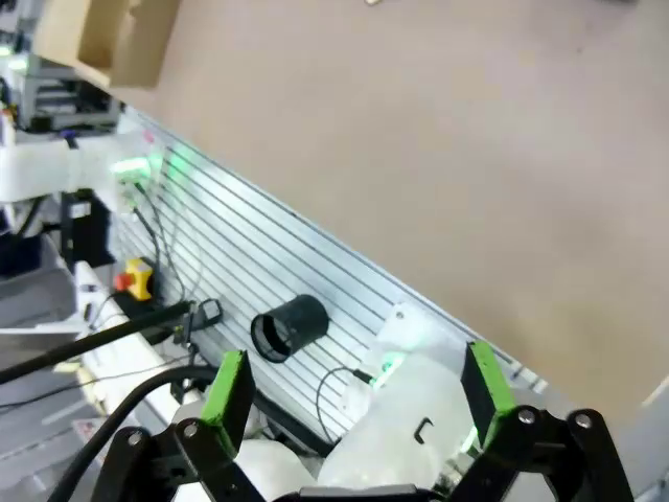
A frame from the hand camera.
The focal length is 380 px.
**Tell me how far into the scene the point at (343, 129) sits, measured from the camera.**
It's roughly 36.2 cm from the lens.

**how about the point at (473, 295), is it farther than 20 cm from the camera
Yes or no?**
yes

**Which of these two is further from the camera: the point at (511, 430), the point at (155, 397)?**
The point at (155, 397).

**Tell me the distance from the viewpoint to the point at (349, 251).**
That's 55.3 cm.

**Under 30 cm from the camera, the point at (293, 349)? Yes or no?**
no

**Depth of the point at (587, 66) from the viewer?**
Roughly 22.7 cm from the viewpoint.

